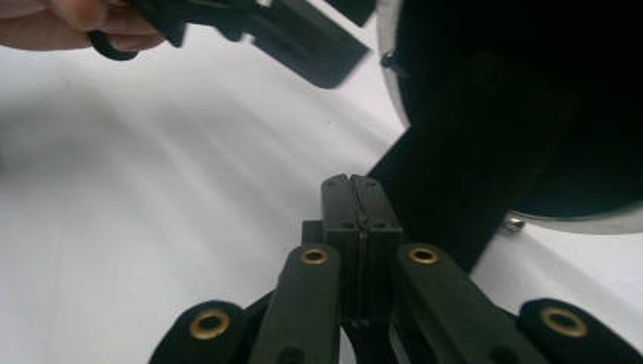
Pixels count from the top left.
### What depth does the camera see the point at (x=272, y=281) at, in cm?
About 16.3 cm from the camera.

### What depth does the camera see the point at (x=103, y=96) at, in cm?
About 24.6 cm from the camera.

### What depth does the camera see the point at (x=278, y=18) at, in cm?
About 12.0 cm from the camera.

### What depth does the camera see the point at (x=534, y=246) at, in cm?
About 19.0 cm from the camera.

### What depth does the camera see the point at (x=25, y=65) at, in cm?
About 26.1 cm from the camera.

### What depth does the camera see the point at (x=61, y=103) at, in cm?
About 23.6 cm from the camera.

